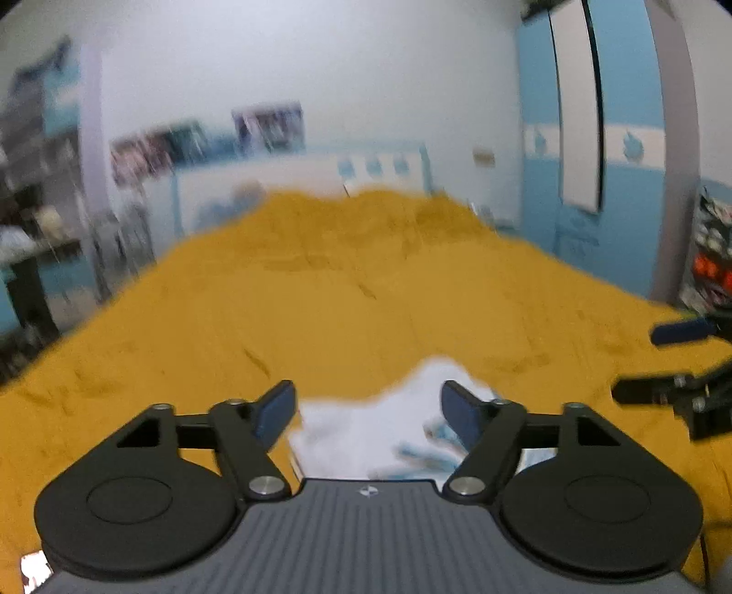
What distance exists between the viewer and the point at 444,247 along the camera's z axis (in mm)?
1170

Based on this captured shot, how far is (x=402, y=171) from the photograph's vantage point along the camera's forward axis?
197.5 cm

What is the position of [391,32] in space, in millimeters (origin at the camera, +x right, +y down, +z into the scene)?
(166, -1770, 1648)

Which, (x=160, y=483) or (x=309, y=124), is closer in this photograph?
(x=160, y=483)

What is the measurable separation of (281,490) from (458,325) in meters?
0.613

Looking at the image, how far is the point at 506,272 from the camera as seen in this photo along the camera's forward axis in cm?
89.6

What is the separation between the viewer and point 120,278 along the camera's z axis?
1.480 metres

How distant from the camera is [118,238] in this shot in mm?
1563

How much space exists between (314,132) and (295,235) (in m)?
0.853

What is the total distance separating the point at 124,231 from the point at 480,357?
1780 millimetres

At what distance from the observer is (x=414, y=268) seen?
0.973m

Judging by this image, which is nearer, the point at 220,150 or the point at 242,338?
the point at 242,338

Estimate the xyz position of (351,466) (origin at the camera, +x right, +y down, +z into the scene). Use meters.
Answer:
(-0.014, 0.158, 0.310)

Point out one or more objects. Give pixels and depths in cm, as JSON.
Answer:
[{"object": "bedspread", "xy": [320, 297], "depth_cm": 82.5}]

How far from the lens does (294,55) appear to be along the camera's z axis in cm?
161.9

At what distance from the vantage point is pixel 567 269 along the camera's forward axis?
0.911 meters

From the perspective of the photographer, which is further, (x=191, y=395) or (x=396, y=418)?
(x=191, y=395)

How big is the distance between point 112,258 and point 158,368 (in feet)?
5.175
